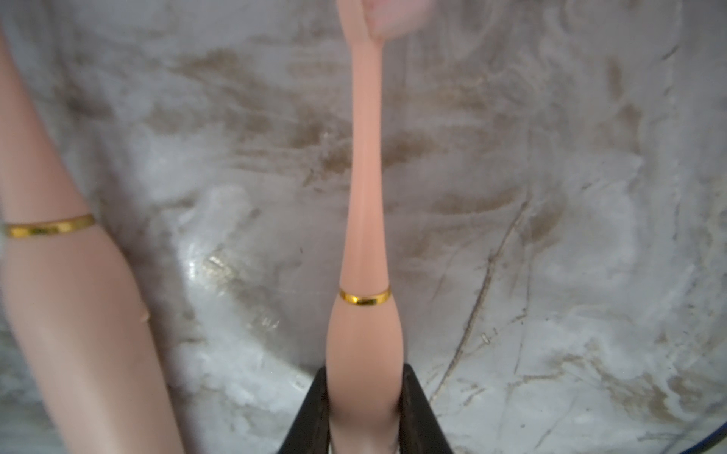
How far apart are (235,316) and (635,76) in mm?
131

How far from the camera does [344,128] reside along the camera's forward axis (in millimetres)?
67

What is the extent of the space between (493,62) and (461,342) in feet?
0.267

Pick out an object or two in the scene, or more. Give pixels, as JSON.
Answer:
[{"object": "pink toothbrush", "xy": [364, 334]}]

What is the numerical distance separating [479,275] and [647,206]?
0.055 meters

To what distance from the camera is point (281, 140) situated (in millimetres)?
67

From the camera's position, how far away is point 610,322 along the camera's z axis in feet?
0.304

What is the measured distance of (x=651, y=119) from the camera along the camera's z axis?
72 millimetres

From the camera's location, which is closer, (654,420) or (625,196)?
(625,196)

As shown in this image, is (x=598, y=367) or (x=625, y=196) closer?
(x=625, y=196)

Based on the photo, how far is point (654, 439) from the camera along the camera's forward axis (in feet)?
0.376

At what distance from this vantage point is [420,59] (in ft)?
0.208

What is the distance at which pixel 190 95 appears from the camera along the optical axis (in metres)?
0.063

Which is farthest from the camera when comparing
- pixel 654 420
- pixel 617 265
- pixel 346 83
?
pixel 654 420

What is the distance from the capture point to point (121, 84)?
0.061 m

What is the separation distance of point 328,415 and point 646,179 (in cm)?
11.8

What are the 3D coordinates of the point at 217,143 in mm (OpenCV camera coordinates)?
(-37, -23, 66)

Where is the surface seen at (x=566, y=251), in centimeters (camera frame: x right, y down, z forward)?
(6.7, 0.5, 8.3)
